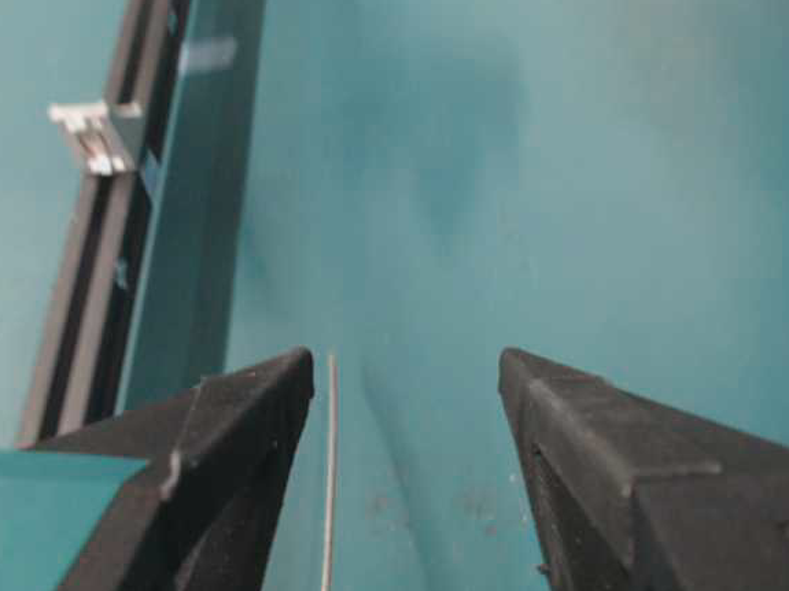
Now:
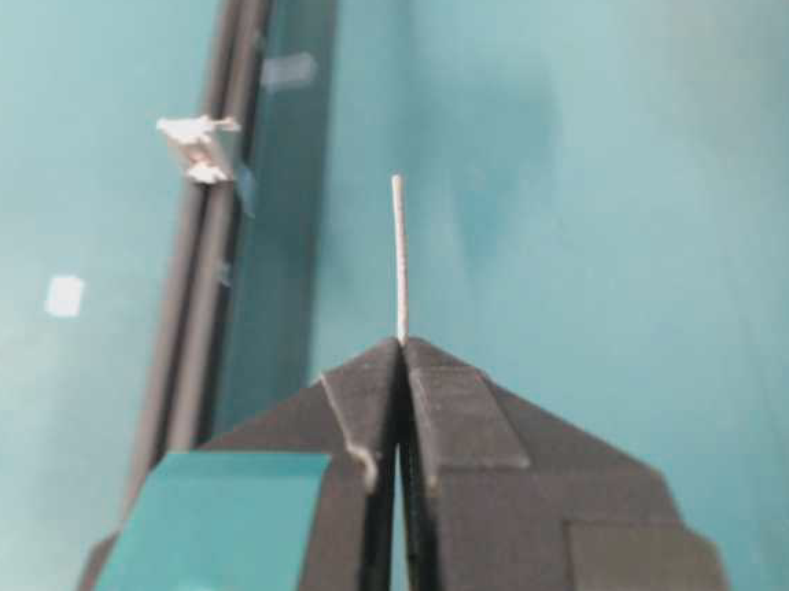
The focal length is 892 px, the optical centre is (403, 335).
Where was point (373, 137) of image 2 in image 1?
[297, 124]
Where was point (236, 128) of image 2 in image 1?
[138, 113]
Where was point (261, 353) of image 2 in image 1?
[167, 360]
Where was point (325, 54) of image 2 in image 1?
[252, 33]
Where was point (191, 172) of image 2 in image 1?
[88, 162]
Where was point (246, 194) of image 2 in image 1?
[150, 186]
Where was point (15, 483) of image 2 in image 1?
out of view
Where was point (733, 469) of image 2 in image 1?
hidden
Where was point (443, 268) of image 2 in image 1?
[370, 265]
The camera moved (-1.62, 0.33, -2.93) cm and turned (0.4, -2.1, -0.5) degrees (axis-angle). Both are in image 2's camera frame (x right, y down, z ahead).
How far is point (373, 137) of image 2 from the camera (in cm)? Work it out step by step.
Same point in image 1: (297, 124)
Lens distortion: small
With the camera's turn undone = (297, 124) rotated by (-0.4, 2.1, 0.5) degrees = (332, 131)
Parallax in x = 332 - 373 = -41 px
Pixels from centre = 332 - 403 = -71 px
Depth = (focal length · move right - pixels from centre · move ahead) / parallax = (892 · (-1.62) - (-71) · (-2.93)) / (-41) = (-1445.04 - 208.03) / (-41) = -1653.07 / (-41) = 40.3 cm
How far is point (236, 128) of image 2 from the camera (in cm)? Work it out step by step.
Same point in image 1: (138, 113)
Lens distortion: small
With the camera's turn undone = (138, 113) rotated by (-0.4, 2.1, 0.5) degrees = (176, 120)
Parallax in x = 176 - 236 = -60 px
Pixels from centre = 176 - 403 = -227 px
Depth = (focal length · move right - pixels from centre · move ahead) / parallax = (892 · (-1.62) - (-227) · (-2.93)) / (-60) = (-1445.04 - 665.11) / (-60) = -2110.15 / (-60) = 35.2 cm
